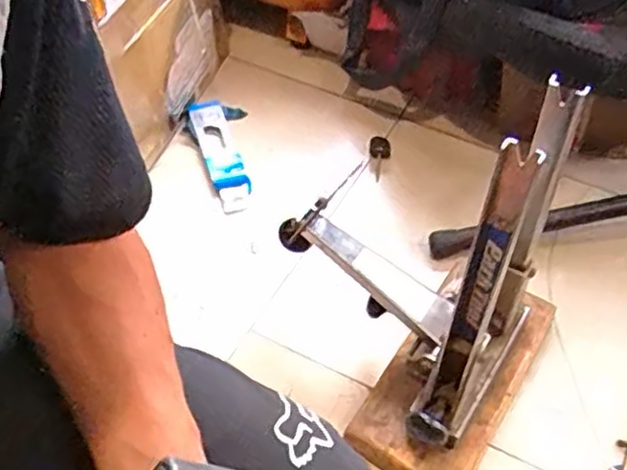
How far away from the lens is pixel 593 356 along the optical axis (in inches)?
42.19

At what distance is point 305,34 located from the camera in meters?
1.50

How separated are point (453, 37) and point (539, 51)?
186 millimetres

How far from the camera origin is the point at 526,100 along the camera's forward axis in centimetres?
129.4

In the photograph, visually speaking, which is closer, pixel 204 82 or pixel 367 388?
pixel 367 388

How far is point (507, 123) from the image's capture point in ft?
4.46

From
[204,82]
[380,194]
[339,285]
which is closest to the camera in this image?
[339,285]

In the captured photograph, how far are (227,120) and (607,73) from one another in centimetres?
72.6

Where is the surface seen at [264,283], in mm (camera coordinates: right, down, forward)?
(-84, 84, 1175)

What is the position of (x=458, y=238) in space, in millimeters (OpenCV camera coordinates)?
(248, 7, 1155)

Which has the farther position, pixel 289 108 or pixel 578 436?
pixel 289 108

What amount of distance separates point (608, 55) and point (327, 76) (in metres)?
0.59

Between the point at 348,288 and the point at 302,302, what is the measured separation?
0.08m

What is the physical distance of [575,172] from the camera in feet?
4.25

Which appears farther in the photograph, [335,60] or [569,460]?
[335,60]

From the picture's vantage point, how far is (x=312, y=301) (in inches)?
45.06

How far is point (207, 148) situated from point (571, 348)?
30.30 inches

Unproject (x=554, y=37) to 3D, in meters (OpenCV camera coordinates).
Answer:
(0.415, -0.340, 1.151)

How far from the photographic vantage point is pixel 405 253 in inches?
48.58

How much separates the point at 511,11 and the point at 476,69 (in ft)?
0.54

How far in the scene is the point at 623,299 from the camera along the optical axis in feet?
3.75

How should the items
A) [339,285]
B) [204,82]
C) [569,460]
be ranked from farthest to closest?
1. [204,82]
2. [339,285]
3. [569,460]

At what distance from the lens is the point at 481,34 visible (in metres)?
1.25
